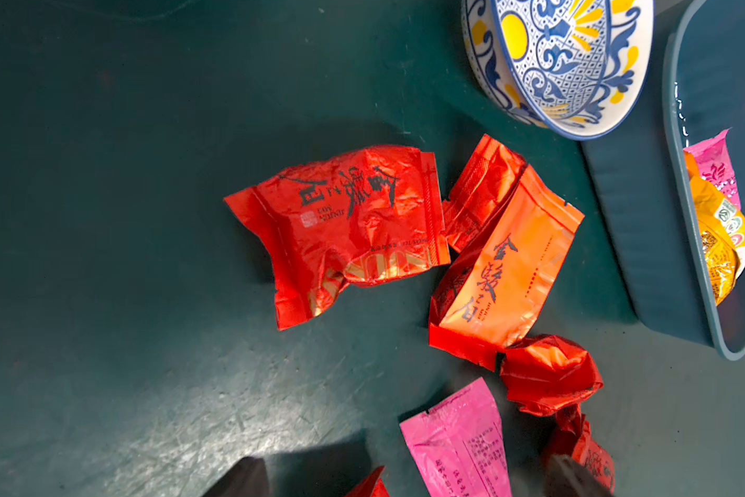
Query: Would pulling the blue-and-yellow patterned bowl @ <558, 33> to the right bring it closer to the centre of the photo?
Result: no
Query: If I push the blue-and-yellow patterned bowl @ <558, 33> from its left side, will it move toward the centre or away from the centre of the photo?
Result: away from the centre
